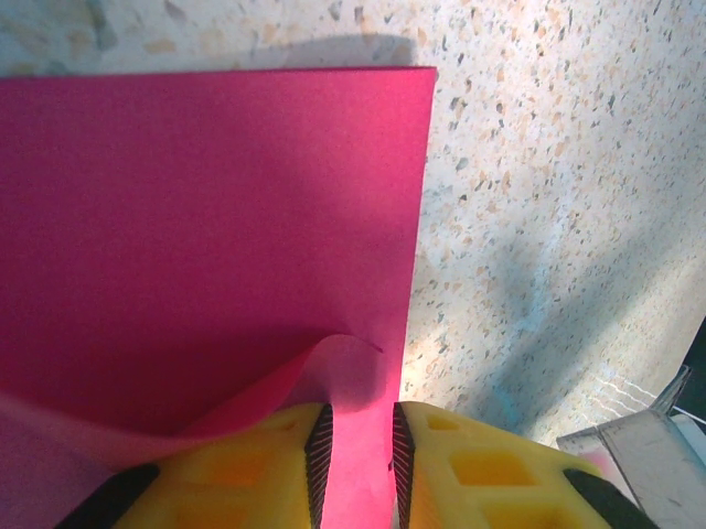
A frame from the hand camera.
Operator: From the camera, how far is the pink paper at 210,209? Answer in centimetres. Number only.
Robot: 5.7
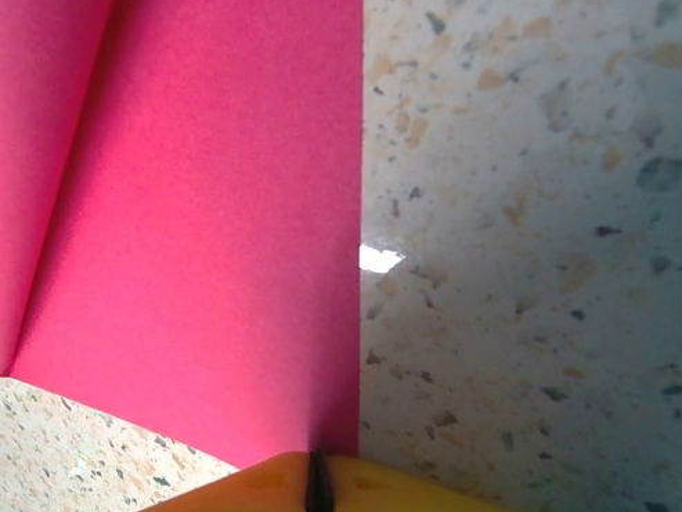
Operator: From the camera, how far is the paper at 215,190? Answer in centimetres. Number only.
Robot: 7.8
